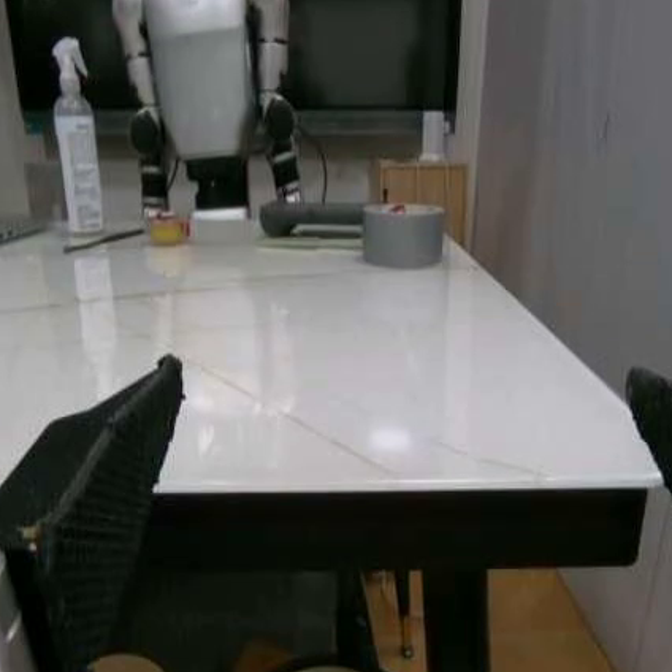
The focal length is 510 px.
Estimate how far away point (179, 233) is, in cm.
74.9
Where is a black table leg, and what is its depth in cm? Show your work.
Location: (454, 595)
Edges: (426, 643), (486, 641)
Size in the image = √((486 − 426)² + (643 − 641)²) = 60 px
True size ≈ 4.2 cm
Distance = focal length × true size / size in the image = 510 × 4.2 / 60 = 35.7 cm
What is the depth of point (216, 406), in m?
0.308
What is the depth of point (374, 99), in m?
2.302
